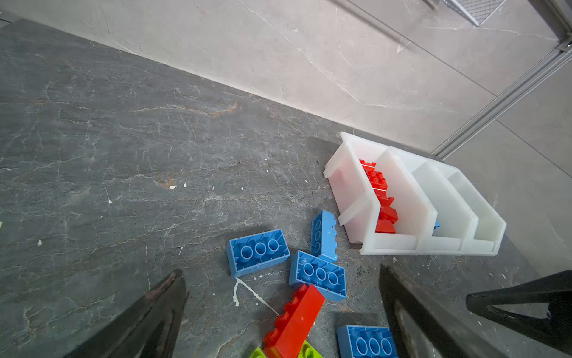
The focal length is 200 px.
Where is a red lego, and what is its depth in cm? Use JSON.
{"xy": [284, 339], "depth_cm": 16.9}
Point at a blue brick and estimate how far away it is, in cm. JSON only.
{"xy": [257, 251], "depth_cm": 22.8}
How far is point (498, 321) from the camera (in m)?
0.179
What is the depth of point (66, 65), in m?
0.294
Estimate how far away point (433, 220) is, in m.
0.305
